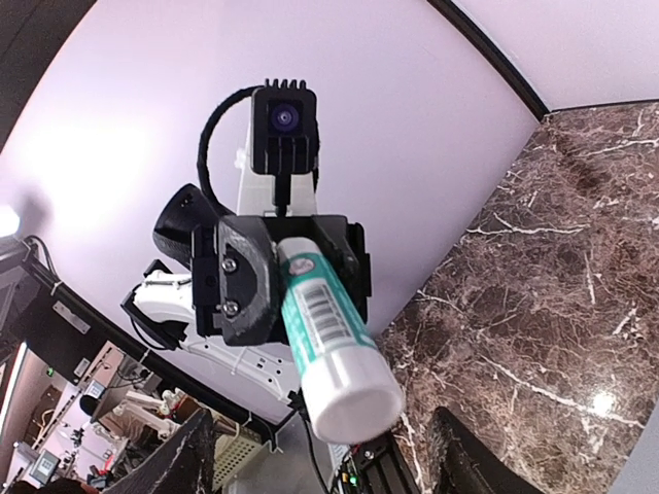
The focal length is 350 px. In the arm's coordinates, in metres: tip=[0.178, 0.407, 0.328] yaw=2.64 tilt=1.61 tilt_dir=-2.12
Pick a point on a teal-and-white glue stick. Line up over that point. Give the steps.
Teal-and-white glue stick: pixel (353, 393)
Going straight down, the gripper lands: below the image
Error right in the image ≈ 0.025 m
Error up in the image ≈ -0.012 m (measured parallel to the ground, though from here the point appears above the landing spot)
Image right, in the arm's axes = (cos(yaw), sin(yaw)) = (cos(2.64), sin(2.64)) = (-0.877, 0.481)
Image up, in the arm's axes = (-sin(yaw), cos(yaw)) = (-0.481, -0.877)
Move = error right × image right + error up × image up = 0.025 × (-0.877, 0.481) + (-0.012) × (-0.481, -0.877) = (-0.016, 0.023) m
New position = tip + move = (0.178, 0.407) + (-0.016, 0.023) = (0.162, 0.430) m
Distance to move = √((-0.016)² + 0.023²) = 0.028 m
Lined up to begin with (within 0.02 m)? 0.028 ≥ 0.02, so no
